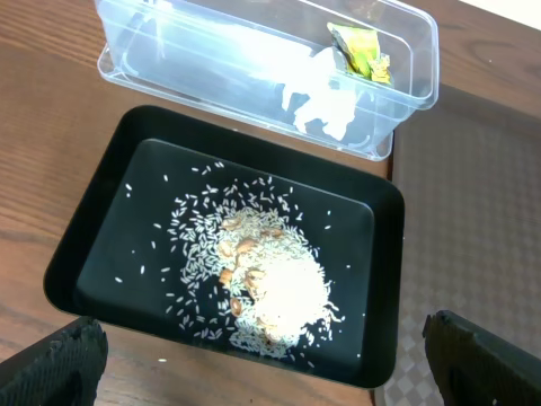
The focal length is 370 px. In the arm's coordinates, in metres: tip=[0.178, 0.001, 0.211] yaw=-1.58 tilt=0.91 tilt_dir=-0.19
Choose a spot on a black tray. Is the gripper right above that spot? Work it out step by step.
Black tray: at (165, 142)
Going straight down, the gripper lands at: (196, 358)
Gap right in the image ~ -0.048 m
Gap up in the image ~ 0.195 m
Image right, in the arm's axes = (cos(yaw), sin(yaw)) = (cos(-1.58), sin(-1.58)) = (-0.009, -1.000)
Image up, in the arm's axes = (-sin(yaw), cos(yaw)) = (1.000, -0.009)
Move = gap right * image right + gap up * image up = -0.048 * (-0.009, -1.000) + 0.195 * (1.000, -0.009) = (0.195, 0.046) m
Goal = tip + move = (0.178, 0.001) + (0.195, 0.046) = (0.373, 0.047) m
Distance to move = sqrt(0.195**2 + 0.046**2) = 0.200 m
Lined up (within 0.02 m)? 0.200 >= 0.02, so no
